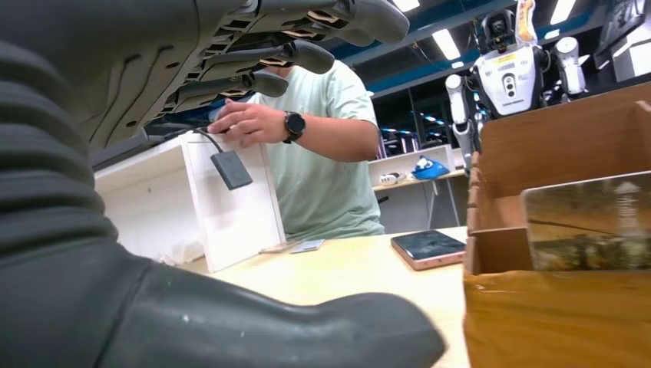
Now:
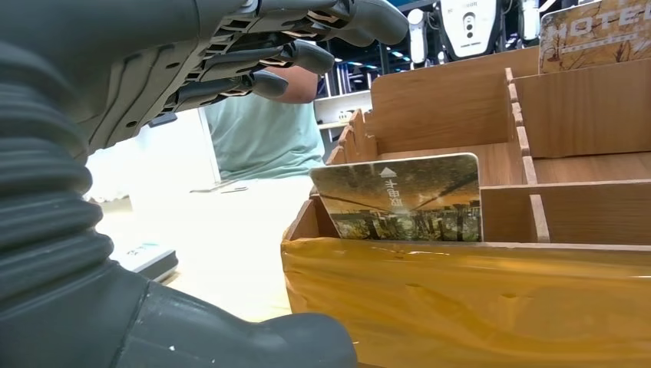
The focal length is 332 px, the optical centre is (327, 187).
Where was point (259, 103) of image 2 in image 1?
[318, 166]
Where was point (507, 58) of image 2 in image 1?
[636, 92]
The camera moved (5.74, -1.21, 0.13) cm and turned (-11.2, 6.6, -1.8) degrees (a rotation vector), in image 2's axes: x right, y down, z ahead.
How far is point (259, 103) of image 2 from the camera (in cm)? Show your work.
Same point in image 1: (318, 166)
Lens distortion: small
Corrected for the turn = (318, 166) rotated by (11.2, -6.6, 1.8) degrees = (280, 98)
Disparity in x = 280 − 259 = 21 px
Pixels from centre = 280 − 327 = -47 px
Depth = (focal length × move right − pixels from centre × move ahead) ÷ disparity = (332 × 5.74 − (-47) × 0.13) ÷ 21 = (1905.68 − (-6.11)) ÷ 21 = 1911.79 ÷ 21 = 91.0 cm
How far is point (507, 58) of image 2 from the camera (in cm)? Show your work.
Same point in image 1: (636, 92)
Lens distortion: small
Corrected for the turn = (636, 92) rotated by (11.2, -6.6, 1.8) degrees = (593, 39)
Disparity in x = 593 − 507 = 86 px
Pixels from centre = 593 − 327 = 266 px
Depth = (focal length × move right − pixels from centre × move ahead) ÷ disparity = (332 × 5.74 − 266 × 0.13) ÷ 86 = (1905.68 − 34.58) ÷ 86 = 1871.1 ÷ 86 = 21.8 cm
